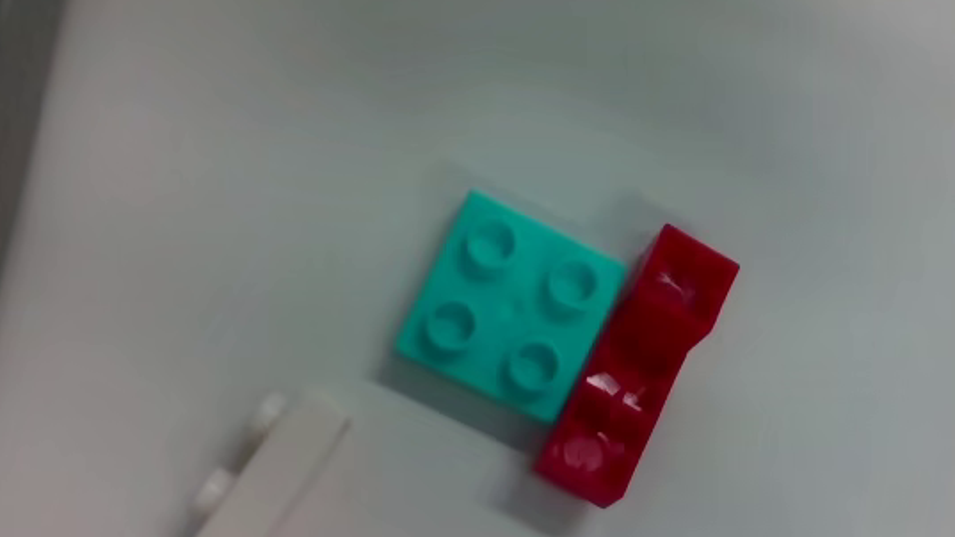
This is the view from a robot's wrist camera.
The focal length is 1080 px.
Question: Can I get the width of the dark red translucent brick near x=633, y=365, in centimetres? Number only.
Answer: 1.5

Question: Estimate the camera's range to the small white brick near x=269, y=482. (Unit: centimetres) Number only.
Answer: 17.7

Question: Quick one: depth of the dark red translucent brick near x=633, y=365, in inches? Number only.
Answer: 7.5

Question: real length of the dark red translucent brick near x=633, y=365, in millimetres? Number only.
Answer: 50

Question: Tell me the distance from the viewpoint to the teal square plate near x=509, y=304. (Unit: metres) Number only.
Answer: 0.187

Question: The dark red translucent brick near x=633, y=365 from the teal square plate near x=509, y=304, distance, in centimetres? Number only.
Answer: 2.4

